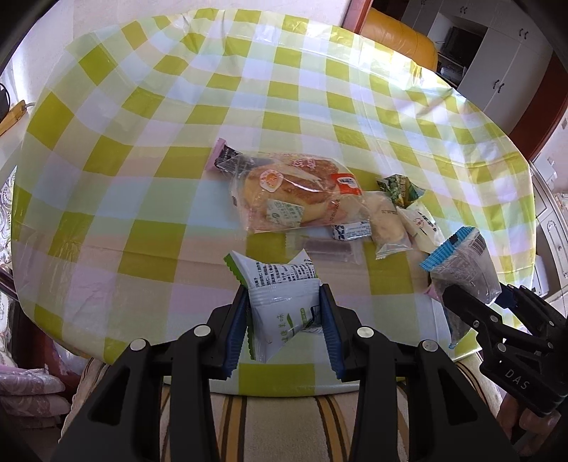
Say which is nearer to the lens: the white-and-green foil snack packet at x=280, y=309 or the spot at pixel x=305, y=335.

the white-and-green foil snack packet at x=280, y=309

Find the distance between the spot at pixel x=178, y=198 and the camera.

19.6cm

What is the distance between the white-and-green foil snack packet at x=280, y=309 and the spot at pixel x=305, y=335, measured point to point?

7.4cm

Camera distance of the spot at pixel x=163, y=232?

17.6cm

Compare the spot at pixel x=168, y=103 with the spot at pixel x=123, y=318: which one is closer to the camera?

the spot at pixel x=123, y=318

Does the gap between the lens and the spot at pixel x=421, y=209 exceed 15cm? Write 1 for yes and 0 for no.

1

